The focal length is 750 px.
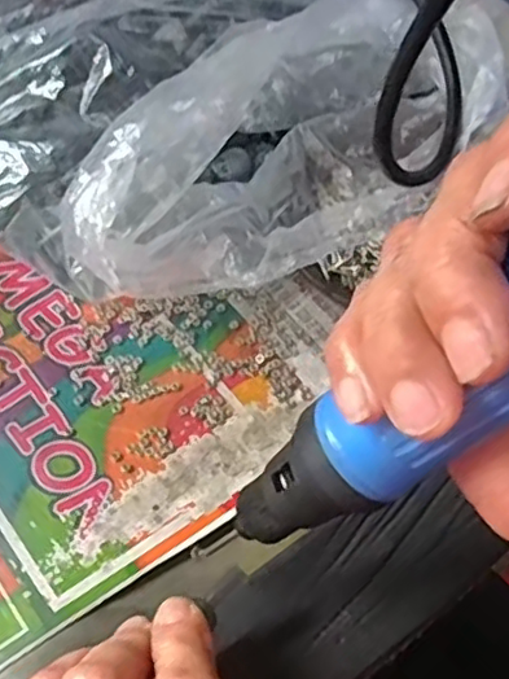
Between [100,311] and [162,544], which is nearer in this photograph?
[162,544]

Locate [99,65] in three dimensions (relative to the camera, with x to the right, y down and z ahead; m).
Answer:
(-0.070, -0.119, 0.350)

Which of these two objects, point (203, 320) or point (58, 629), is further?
point (203, 320)

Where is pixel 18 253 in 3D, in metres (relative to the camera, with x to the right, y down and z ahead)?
(-0.108, -0.038, 0.344)

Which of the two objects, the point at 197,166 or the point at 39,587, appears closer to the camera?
the point at 39,587

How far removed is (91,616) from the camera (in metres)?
0.255

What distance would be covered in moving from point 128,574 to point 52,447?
6.4 centimetres

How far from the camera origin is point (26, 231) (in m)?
0.343

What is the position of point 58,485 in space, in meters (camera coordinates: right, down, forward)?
(-0.078, 0.058, 0.287)

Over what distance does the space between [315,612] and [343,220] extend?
175 mm

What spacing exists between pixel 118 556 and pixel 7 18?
26.0cm

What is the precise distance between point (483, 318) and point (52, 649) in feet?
0.614

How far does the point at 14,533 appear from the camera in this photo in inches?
10.83

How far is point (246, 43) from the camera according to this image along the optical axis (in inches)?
13.33

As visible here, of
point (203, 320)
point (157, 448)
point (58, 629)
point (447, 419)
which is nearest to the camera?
point (447, 419)

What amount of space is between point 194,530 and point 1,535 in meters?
0.074

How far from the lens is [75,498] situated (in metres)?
0.284

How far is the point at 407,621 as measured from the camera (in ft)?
0.832

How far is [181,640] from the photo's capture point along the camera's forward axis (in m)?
0.199

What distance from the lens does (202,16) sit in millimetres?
372

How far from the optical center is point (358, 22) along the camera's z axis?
1.264 feet

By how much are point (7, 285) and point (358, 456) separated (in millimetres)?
218

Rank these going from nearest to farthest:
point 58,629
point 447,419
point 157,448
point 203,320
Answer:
point 447,419 < point 58,629 < point 157,448 < point 203,320
